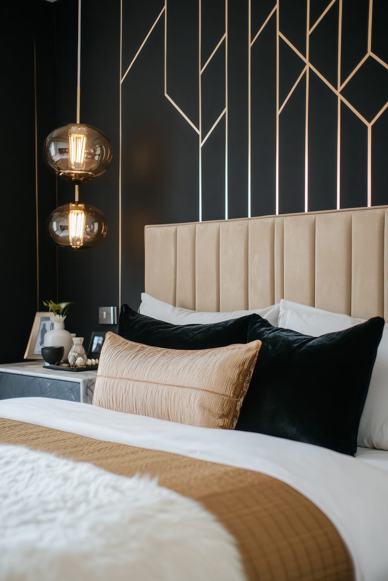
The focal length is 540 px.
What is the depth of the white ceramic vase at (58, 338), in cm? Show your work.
Endpoints: (62, 316), (62, 361)
True span: about 24.7 cm
Span in pixels = 361 - 316 = 45 px
Distance from the camera = focal length * true span / span in pixels = 540 * 24.7 / 45 = 296.4 cm
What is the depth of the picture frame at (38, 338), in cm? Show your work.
Endpoints: (47, 311), (33, 360)
True span: about 29.8 cm
Span in pixels = sqrt((47 - 33)^2 + (360 - 311)^2) = 51 px
Distance from the camera = focal length * true span / span in pixels = 540 * 29.8 / 51 = 315.5 cm
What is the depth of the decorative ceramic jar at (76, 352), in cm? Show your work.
Endpoints: (77, 337), (77, 366)
True span: about 15.4 cm
Span in pixels = 366 - 337 = 29 px
Distance from the camera = focal length * true span / span in pixels = 540 * 15.4 / 29 = 286.8 cm
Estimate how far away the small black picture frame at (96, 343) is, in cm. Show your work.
Endpoints: (99, 331), (93, 358)
True span: about 15.3 cm
Span in pixels = sqrt((99 - 93)^2 + (358 - 331)^2) = 28 px
Distance from the camera = focal length * true span / span in pixels = 540 * 15.3 / 28 = 295.1 cm
